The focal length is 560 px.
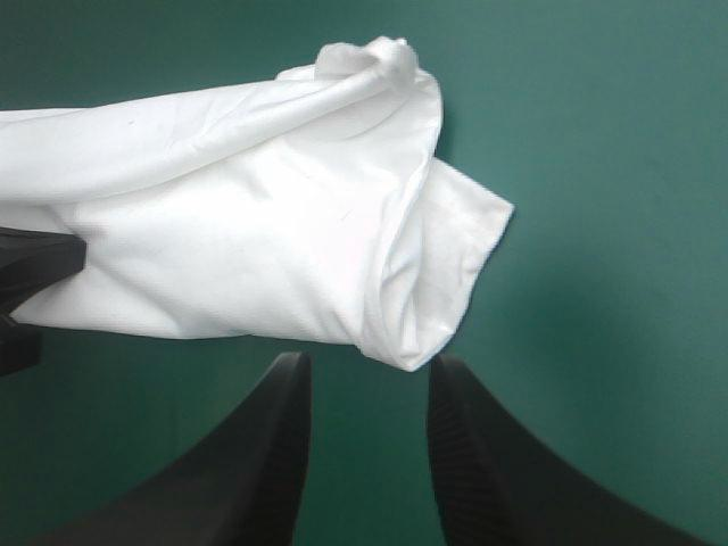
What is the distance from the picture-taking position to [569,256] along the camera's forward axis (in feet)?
0.905

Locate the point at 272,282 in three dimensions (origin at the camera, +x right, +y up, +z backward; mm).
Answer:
(-48, -19, -302)

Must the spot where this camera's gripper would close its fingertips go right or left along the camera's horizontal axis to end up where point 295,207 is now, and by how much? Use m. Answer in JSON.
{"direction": "left", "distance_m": 0.037}

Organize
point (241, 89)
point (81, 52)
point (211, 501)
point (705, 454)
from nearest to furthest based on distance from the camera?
point (211, 501)
point (705, 454)
point (241, 89)
point (81, 52)

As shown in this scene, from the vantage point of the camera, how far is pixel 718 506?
246mm

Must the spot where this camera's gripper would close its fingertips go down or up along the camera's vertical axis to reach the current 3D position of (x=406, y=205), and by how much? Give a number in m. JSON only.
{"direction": "up", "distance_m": 0.053}

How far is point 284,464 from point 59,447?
36.2cm

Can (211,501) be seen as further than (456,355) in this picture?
No

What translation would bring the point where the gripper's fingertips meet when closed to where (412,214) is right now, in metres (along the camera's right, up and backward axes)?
(0.025, 0.049, -0.168)

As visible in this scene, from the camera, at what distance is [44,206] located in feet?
1.166

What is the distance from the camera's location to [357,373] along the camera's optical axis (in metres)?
0.311

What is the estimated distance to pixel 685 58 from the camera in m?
0.264

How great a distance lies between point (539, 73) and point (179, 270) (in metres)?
0.223

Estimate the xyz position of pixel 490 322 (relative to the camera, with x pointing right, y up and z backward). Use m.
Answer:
(0.066, -0.039, -0.287)

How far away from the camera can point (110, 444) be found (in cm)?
36.8

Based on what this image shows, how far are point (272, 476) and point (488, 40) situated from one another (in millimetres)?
269

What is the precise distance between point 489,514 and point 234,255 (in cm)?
25.6

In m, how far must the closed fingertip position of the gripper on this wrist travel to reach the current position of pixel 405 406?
0.187

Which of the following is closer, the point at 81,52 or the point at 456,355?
the point at 456,355

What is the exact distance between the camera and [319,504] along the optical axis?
1.036 feet

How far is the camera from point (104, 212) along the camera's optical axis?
1.111 feet

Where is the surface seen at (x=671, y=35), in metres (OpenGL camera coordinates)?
(0.145, 0.099, -0.267)

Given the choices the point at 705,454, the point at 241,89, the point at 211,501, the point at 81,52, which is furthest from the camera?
the point at 81,52

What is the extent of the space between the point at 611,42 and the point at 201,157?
21.9 centimetres

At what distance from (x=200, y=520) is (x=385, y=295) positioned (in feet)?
0.709

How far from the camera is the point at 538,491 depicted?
7.1 cm
